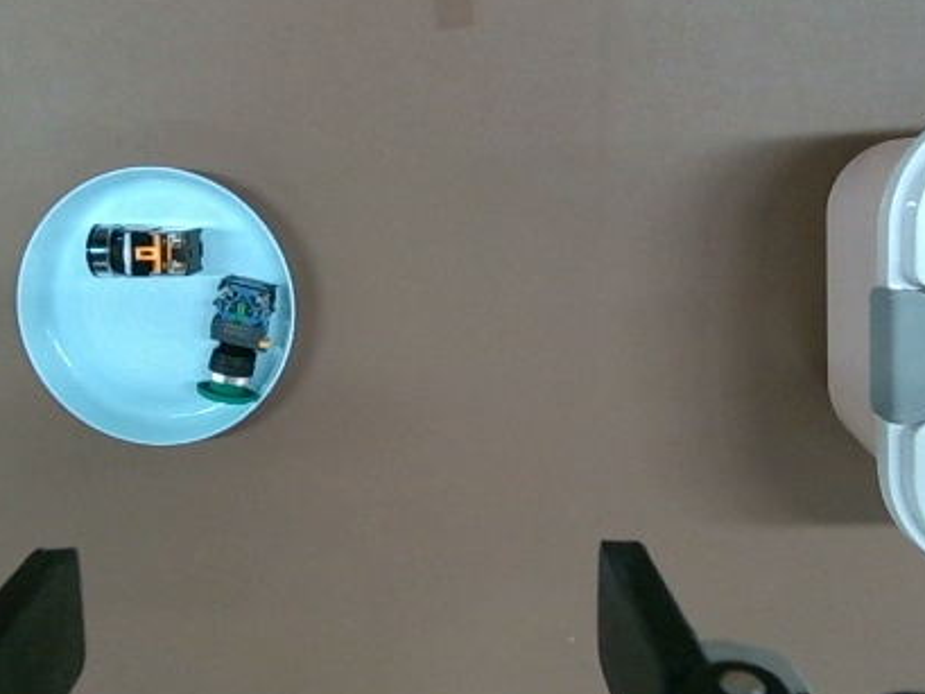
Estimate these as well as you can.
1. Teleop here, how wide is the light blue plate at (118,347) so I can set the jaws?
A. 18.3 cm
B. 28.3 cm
A. 18.3 cm
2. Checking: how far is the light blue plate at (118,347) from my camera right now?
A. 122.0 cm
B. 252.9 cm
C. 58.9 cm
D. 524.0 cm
C. 58.9 cm
